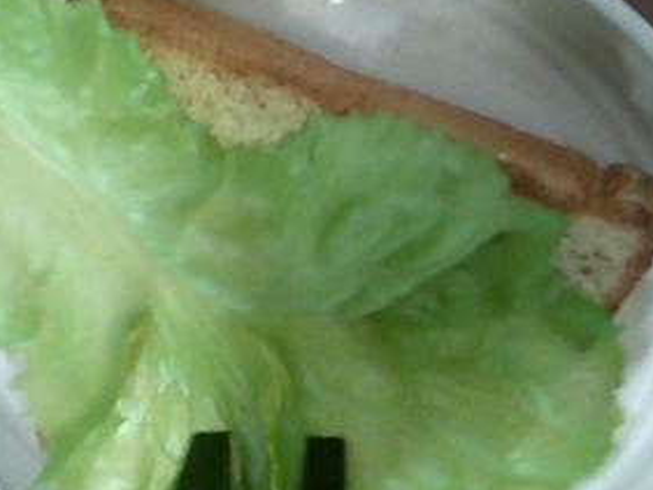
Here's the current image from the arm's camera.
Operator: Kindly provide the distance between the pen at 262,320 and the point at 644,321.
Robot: no pen visible
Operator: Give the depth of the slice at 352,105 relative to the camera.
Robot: roughly 16.4 cm
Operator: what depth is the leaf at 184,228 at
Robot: roughly 15.3 cm
